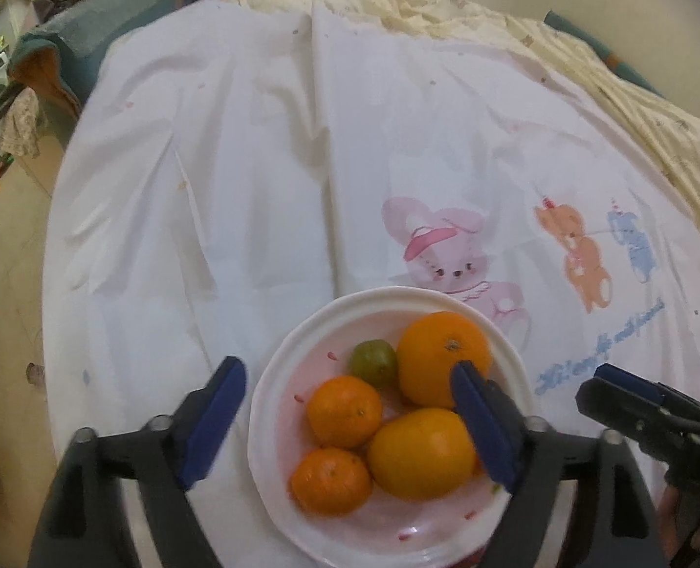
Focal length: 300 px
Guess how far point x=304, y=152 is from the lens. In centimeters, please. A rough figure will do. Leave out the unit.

25

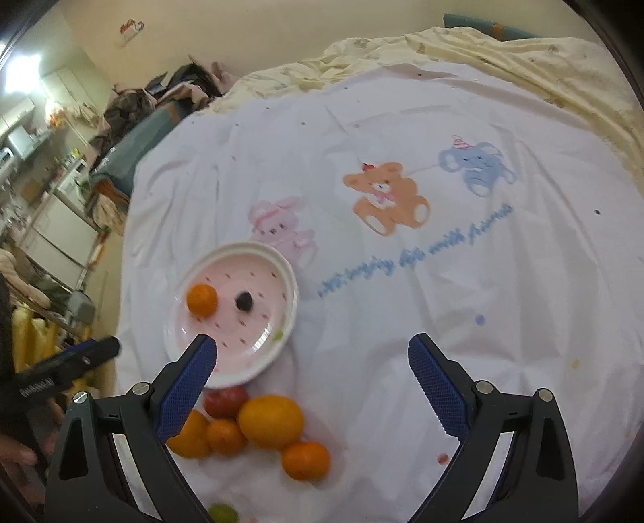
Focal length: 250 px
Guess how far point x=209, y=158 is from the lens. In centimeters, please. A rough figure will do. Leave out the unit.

54

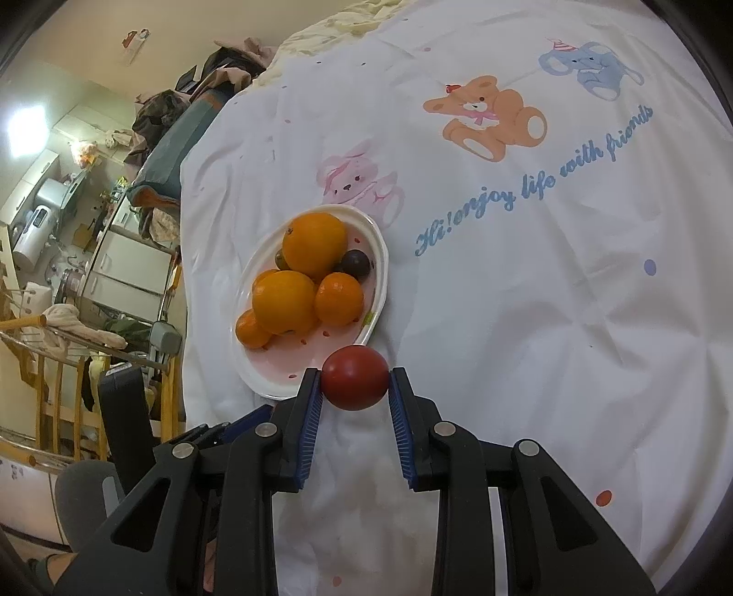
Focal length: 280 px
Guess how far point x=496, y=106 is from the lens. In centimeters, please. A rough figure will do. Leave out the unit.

20

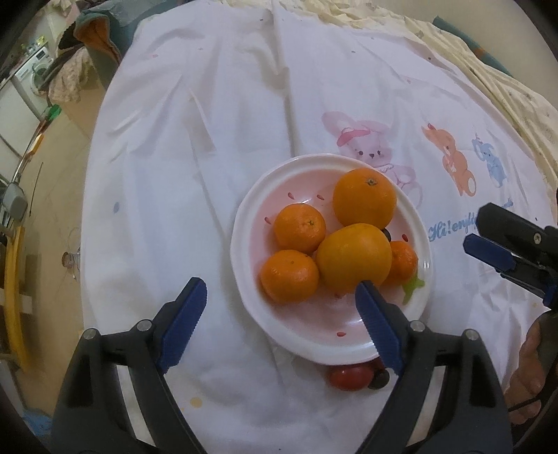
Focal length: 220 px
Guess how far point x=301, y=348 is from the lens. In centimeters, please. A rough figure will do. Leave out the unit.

14

